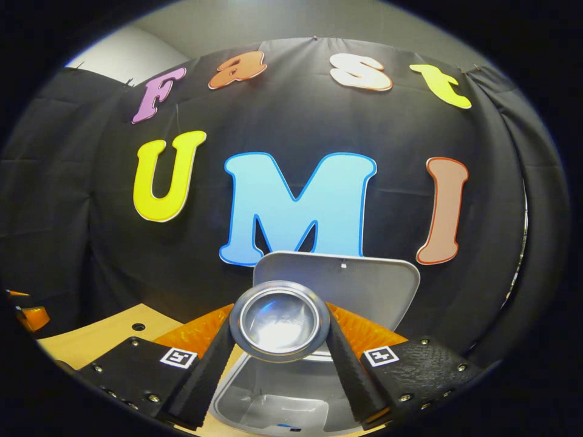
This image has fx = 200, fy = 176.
Query: How much distance separates the camera from point (252, 221)? A rough figure will do. Spell it out.
Result: Sixteen inches.
Query: How much distance separates the camera from point (121, 224)? A rough figure will do. Spell it out.
Result: Twenty inches.
Query: How much distance separates the camera from point (242, 325)? A rough figure will do. Spell it out.
Result: Four inches.
Query: How much distance separates the camera from point (237, 365)? A rough figure will do. Spell it out.
Result: Seven inches.
Query: How much distance separates the camera from point (276, 221)? A rough figure will do. Spell it out.
Result: Sixteen inches.
Query: How much distance separates the camera from point (353, 234)? A rough figure will do. Spell it out.
Result: Fifteen inches.
Query: Let me know the depth of point (356, 197). A rough figure will do. Spell it out.
Result: Fifteen inches.
